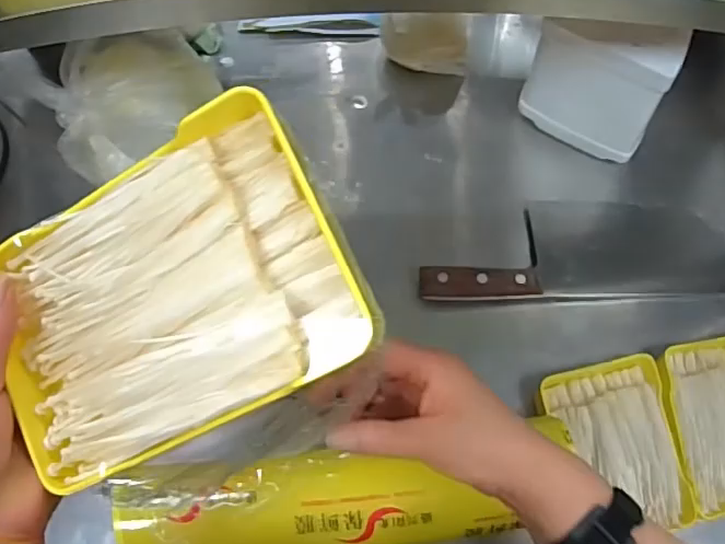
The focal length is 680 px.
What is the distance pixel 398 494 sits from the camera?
1.578 feet

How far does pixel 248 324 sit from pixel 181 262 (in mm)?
41

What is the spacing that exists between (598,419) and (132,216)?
44.9cm

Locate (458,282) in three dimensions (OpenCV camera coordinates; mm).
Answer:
(95, 10, 663)

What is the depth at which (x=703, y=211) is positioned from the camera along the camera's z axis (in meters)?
0.695

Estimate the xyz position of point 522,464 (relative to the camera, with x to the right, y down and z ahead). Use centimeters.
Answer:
(9.1, 10.8, 36.2)

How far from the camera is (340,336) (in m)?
0.260

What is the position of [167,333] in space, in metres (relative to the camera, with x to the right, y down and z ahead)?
(-0.079, 0.025, 0.265)

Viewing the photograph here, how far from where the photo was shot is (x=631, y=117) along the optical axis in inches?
24.93

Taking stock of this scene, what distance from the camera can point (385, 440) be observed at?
37.2cm

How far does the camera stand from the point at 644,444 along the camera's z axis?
55.1cm

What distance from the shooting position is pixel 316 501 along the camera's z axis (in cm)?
48.0

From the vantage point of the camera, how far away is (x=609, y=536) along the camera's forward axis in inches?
13.22

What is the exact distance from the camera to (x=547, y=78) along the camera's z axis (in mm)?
656
